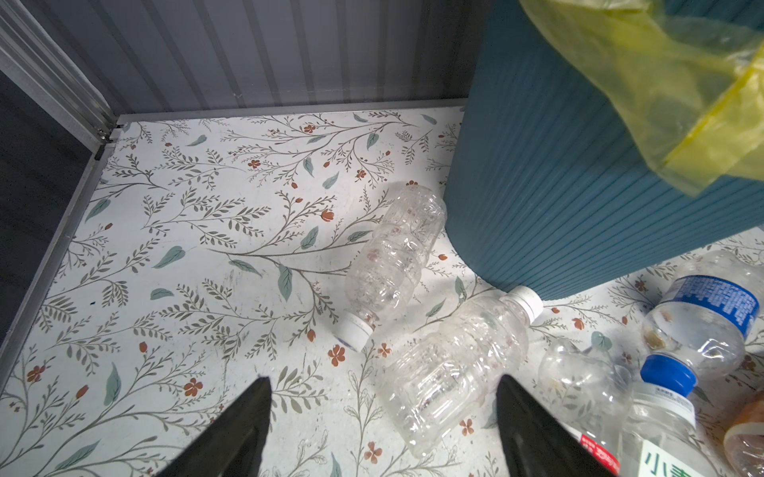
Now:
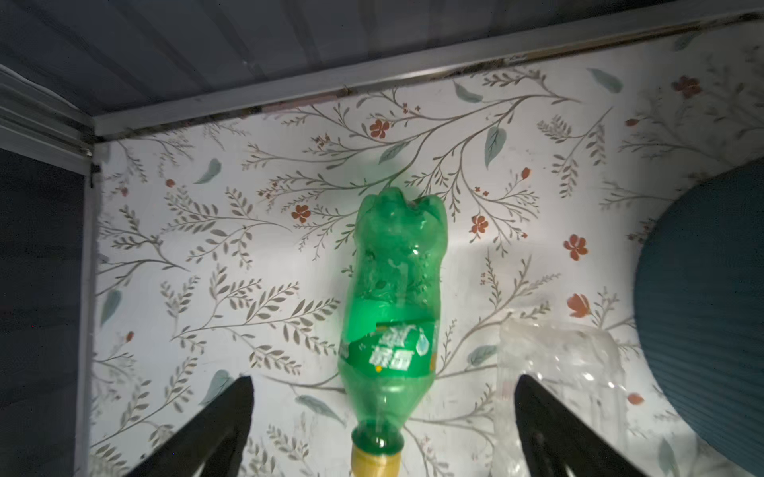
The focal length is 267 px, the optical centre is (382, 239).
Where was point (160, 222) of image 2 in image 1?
[154, 164]
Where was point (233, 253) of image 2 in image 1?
[203, 182]
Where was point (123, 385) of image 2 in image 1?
[91, 256]
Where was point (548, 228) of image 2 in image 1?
[398, 177]
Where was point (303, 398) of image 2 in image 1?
[234, 261]
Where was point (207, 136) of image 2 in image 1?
[201, 124]
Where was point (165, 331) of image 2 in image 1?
[139, 223]
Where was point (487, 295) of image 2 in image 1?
[362, 207]
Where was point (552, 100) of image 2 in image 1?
[403, 124]
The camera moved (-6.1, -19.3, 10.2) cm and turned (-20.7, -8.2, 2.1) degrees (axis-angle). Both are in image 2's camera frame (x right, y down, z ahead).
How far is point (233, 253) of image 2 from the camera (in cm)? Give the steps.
Match in image 1: (203, 182)
Lens distortion: small
Corrected for the turn = (203, 182) rotated by (20.7, 8.2, -2.1) degrees = (229, 85)
Disparity in y = 85 - 253 = -168 px
Pixels from centre = 85 - 239 = -154 px
Depth = (focal length · move down - pixels from centre · move ahead) / disparity = (267 · (-19.3) - (-154) · 10.2) / (-168) = (-5153.1 - (-1570.8)) / (-168) = -3582.3 / (-168) = 21.3 cm
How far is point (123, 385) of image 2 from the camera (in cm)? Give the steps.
Match in image 1: (91, 256)
Lens distortion: small, but non-square pixels can throw off triangulation
Depth by eye ≈ 21.6 cm
